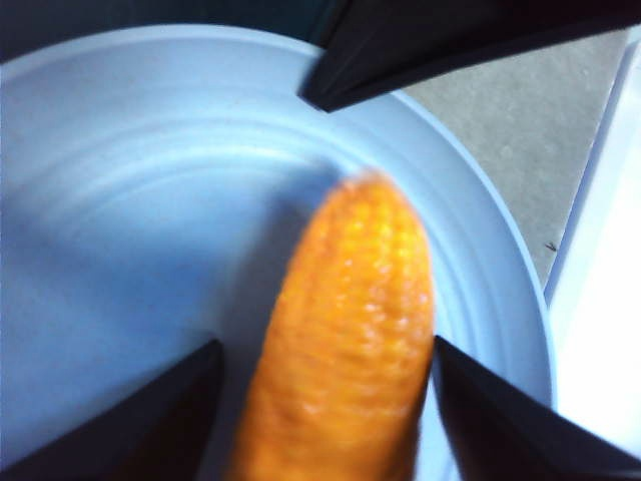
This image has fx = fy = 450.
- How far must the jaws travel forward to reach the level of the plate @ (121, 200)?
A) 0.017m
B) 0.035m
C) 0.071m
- A
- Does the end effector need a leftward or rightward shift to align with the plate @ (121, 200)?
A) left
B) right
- A
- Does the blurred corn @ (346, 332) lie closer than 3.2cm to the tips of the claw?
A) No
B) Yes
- B
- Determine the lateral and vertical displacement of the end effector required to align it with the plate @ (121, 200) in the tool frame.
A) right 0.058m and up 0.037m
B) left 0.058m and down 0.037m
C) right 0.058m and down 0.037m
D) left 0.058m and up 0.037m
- D
